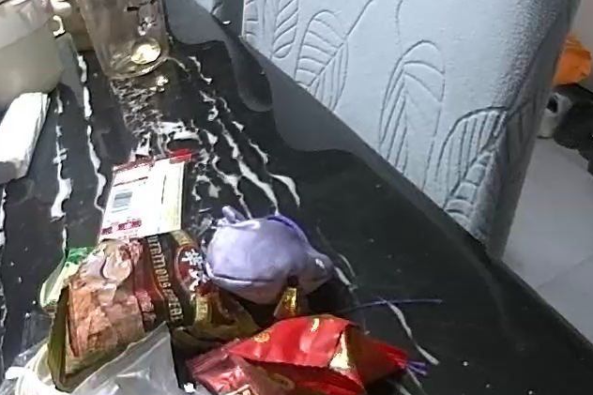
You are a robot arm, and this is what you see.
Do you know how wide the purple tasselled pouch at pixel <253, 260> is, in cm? 6
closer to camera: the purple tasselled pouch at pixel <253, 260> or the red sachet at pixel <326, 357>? red sachet
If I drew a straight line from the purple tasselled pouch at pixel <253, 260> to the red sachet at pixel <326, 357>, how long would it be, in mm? 66
